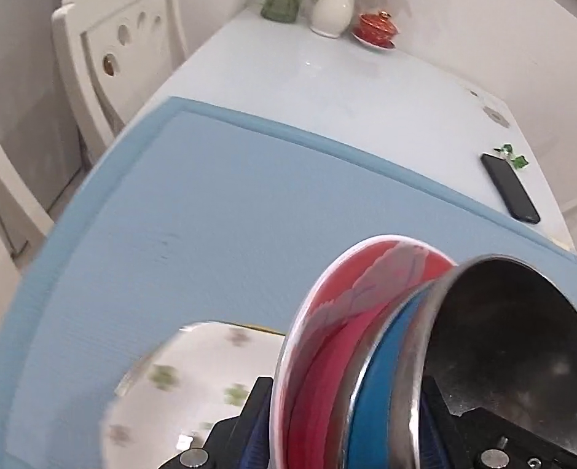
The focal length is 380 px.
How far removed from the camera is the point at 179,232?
13.73 inches

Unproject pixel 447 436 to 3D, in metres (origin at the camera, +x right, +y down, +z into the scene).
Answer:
(0.035, 0.046, 0.071)

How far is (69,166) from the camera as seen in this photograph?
48.83 inches

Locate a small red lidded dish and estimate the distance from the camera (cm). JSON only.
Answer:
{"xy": [376, 29], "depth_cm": 79.4}

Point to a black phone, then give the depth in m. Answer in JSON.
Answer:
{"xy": [511, 186], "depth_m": 0.592}

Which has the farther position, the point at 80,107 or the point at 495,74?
the point at 495,74

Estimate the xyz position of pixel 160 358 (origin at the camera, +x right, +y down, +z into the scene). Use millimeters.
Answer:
(-86, 77, 228)

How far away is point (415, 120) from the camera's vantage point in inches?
25.67

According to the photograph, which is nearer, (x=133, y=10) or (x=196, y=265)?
(x=196, y=265)

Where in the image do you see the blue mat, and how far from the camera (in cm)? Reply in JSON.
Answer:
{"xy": [225, 217], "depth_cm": 37.4}

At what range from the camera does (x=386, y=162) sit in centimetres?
50.4

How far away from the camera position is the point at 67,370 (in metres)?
0.241

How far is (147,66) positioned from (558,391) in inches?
27.78

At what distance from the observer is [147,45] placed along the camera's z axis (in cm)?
58.4

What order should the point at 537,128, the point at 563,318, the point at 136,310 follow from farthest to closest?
the point at 537,128, the point at 136,310, the point at 563,318

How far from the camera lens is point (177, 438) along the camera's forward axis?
216 millimetres

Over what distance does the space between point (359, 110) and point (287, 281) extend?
38.4 centimetres

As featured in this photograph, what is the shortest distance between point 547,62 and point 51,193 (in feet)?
5.391

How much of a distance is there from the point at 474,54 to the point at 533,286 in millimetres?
1007

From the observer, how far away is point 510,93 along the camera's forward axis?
92.3 centimetres
